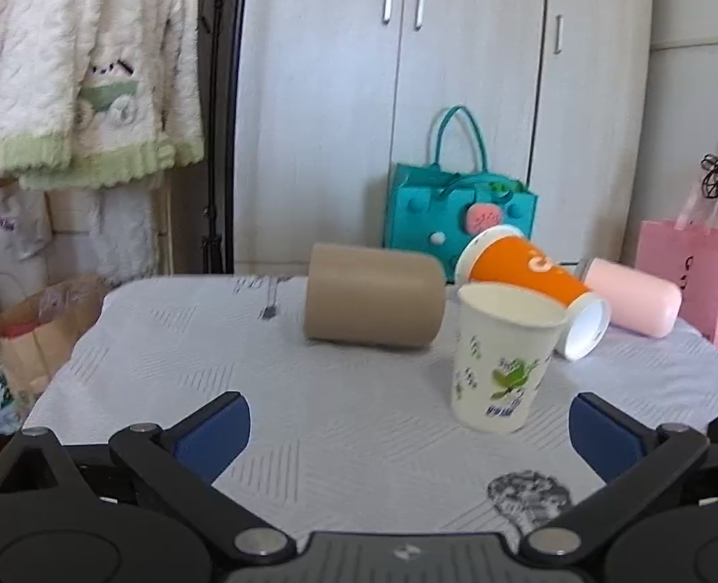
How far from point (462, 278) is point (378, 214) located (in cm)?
68.0

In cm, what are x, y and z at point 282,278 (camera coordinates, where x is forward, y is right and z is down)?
(51.4, -7.9, -1.3)

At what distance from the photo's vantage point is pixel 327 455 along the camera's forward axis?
0.27 m

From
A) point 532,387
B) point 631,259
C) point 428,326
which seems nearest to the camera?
point 532,387

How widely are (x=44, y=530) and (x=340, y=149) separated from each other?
3.479ft

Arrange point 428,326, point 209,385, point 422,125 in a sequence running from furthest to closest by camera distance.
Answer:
point 422,125, point 428,326, point 209,385

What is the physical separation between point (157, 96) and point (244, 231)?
1.202 ft

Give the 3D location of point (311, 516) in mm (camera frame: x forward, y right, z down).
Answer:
(228, -25, 111)

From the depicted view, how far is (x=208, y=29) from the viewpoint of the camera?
1.15m

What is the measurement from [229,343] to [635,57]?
4.180 ft

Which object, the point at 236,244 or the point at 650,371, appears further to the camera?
the point at 236,244

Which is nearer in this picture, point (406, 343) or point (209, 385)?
point (209, 385)

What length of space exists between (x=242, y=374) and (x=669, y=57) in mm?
1325

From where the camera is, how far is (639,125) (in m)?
1.15

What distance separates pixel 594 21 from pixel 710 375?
104.2 cm

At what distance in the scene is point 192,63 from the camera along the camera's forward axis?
895mm

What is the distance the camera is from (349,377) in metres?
0.35

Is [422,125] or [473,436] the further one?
[422,125]

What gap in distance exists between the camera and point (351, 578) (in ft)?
0.18

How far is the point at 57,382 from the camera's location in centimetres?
29.7

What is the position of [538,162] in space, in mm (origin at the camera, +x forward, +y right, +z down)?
(1145, 439, -317)

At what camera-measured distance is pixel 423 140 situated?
1080mm

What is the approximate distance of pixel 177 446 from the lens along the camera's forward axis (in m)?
0.10
